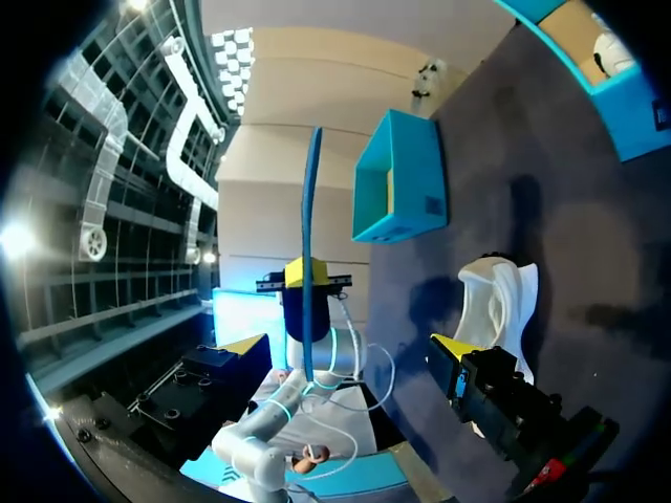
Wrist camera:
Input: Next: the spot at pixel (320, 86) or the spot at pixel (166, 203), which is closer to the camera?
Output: spot at pixel (320, 86)
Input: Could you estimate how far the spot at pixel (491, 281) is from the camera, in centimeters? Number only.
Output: 23.1
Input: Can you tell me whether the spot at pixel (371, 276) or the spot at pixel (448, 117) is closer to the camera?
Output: spot at pixel (448, 117)
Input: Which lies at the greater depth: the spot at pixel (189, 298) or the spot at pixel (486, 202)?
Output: spot at pixel (189, 298)
